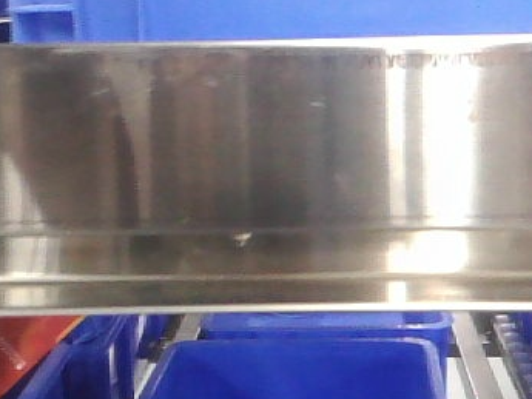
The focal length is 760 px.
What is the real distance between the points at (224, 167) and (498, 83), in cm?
10.3
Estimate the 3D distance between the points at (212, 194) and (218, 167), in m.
0.01
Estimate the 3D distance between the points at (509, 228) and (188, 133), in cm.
13.6
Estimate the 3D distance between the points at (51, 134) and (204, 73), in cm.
6.1
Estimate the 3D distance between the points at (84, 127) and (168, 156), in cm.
3.2
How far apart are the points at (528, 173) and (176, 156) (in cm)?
12.8
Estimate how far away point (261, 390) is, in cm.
94.2
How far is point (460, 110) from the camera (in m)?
0.27
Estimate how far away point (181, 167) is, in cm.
27.8
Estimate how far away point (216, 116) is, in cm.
27.4
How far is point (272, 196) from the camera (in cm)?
28.2
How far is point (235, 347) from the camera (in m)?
0.94
